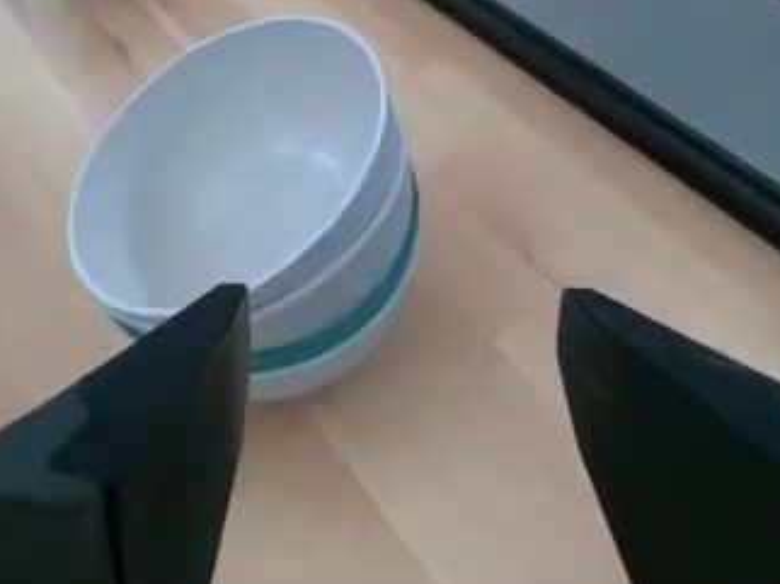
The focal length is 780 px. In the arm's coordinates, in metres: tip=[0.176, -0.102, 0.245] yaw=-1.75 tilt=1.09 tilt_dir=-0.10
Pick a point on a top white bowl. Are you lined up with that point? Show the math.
Top white bowl: pixel (236, 175)
Where the gripper would land if it went straight down: below the image
Gap right in the image ≈ -0.089 m
Gap up in the image ≈ 0.202 m
Image right, in the arm's axes = (cos(yaw), sin(yaw)) = (cos(-1.75), sin(-1.75)) = (-0.178, -0.984)
Image up, in the arm's axes = (-sin(yaw), cos(yaw)) = (0.984, -0.178)
Move = gap right × image right + gap up × image up = -0.089 × (-0.178, -0.984) + 0.202 × (0.984, -0.178) = (0.215, 0.052) m
Goal = tip + move = (0.176, -0.102) + (0.215, 0.052) = (0.391, -0.050) m
Length of the move = √(0.215² + 0.052²) = 0.221 m
Lined up (within 0.02 m)? 0.221 ≥ 0.02, so no
